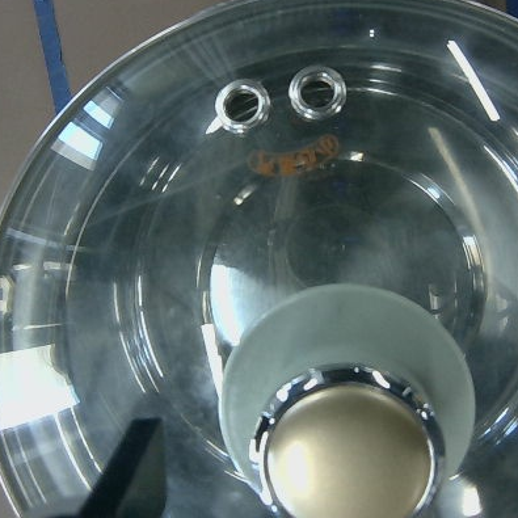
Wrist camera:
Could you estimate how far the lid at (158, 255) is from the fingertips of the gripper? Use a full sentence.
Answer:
From the end effector fingertips to the lid at (158, 255) it is 0.126 m.
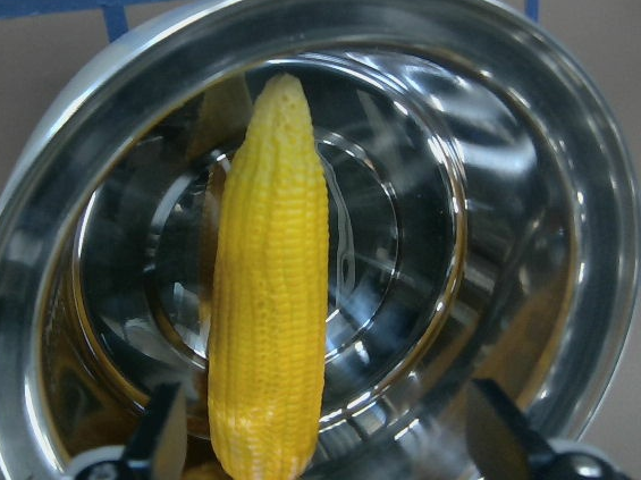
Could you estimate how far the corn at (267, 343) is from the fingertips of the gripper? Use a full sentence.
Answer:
From the end effector fingertips to the corn at (267, 343) it is 0.062 m.
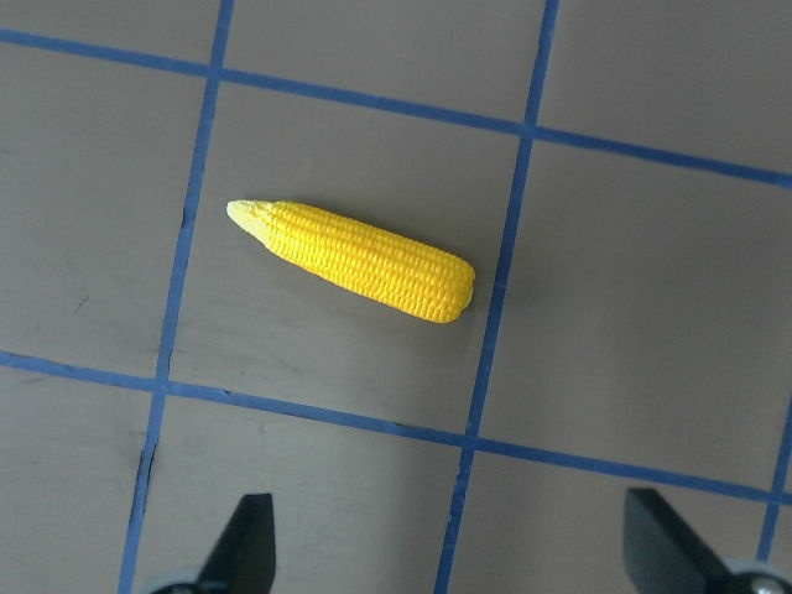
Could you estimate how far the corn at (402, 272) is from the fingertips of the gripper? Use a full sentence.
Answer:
From the end effector fingertips to the corn it is 0.239 m.
